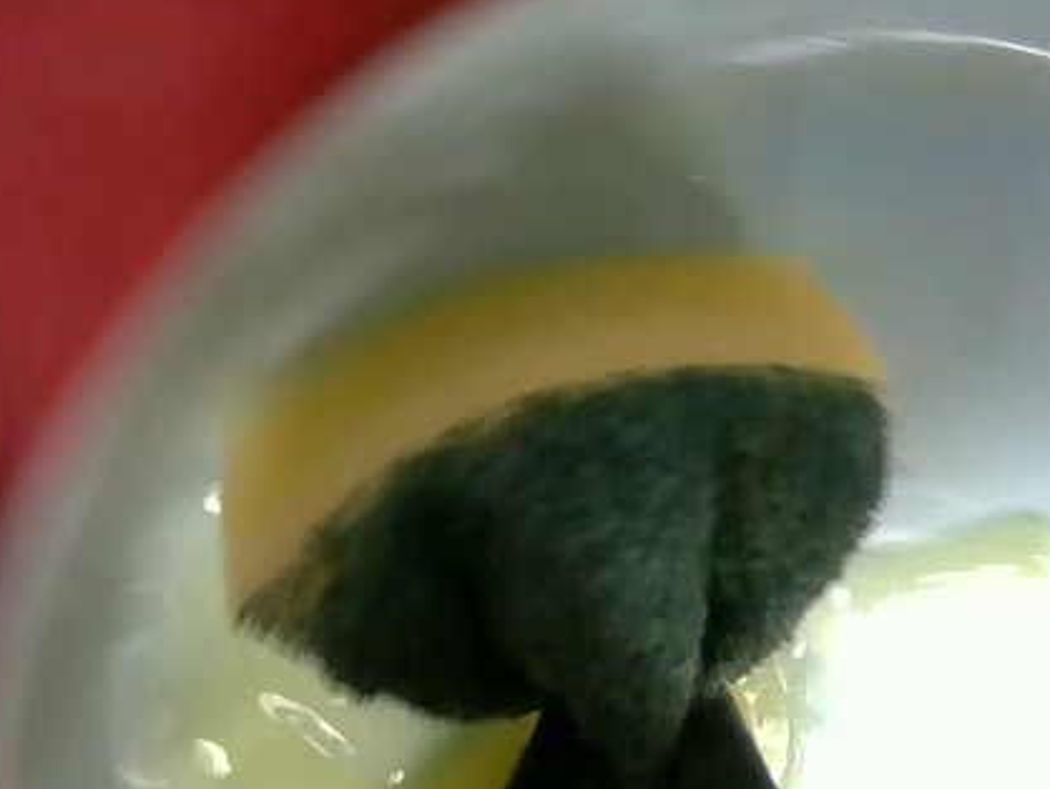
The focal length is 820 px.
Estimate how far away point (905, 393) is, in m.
0.098
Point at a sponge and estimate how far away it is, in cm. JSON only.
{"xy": [553, 486], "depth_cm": 7.7}
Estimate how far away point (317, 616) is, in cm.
8.7
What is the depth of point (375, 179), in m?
0.077
